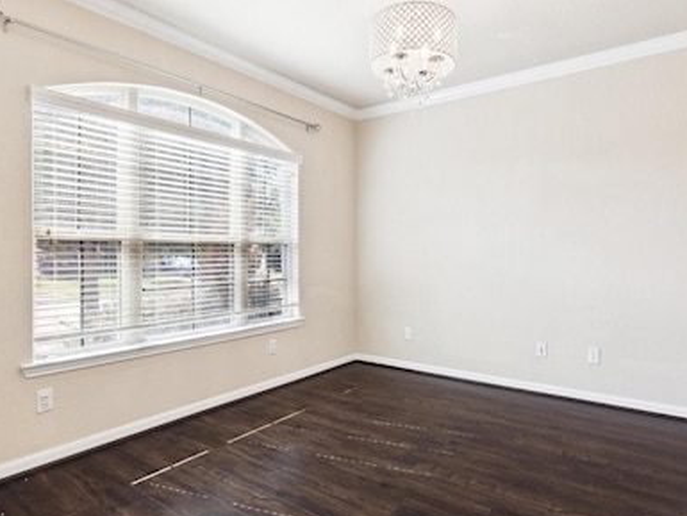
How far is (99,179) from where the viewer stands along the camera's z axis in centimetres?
288

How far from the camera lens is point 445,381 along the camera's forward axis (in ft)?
13.8

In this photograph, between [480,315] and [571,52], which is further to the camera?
[480,315]

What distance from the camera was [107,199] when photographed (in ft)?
9.58

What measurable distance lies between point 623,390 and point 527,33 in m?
2.76

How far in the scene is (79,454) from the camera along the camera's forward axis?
2.74 metres

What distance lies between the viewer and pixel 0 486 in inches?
94.5

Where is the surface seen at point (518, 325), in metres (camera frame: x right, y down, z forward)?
(1.55, 0.60, 3.89)

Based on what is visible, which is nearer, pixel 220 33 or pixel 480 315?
pixel 220 33

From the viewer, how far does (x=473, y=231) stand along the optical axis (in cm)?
416

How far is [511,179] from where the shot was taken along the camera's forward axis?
393cm

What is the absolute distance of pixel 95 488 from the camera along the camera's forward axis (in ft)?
7.78

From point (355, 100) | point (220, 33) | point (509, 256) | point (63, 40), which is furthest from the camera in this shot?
point (355, 100)

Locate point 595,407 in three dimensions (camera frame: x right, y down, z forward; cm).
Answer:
(197, 117, 342)

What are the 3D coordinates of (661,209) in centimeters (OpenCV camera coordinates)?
(235, -35, 323)

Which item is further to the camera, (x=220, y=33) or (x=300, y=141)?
(x=300, y=141)

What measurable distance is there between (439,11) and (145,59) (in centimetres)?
201

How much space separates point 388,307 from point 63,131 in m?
3.20

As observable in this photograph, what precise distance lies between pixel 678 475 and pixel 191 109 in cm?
391

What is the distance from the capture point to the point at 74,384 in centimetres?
276

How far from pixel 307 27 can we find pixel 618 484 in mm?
3383

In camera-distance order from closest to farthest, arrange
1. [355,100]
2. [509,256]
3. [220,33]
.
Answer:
[220,33] → [509,256] → [355,100]

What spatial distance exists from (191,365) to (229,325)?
1.62ft
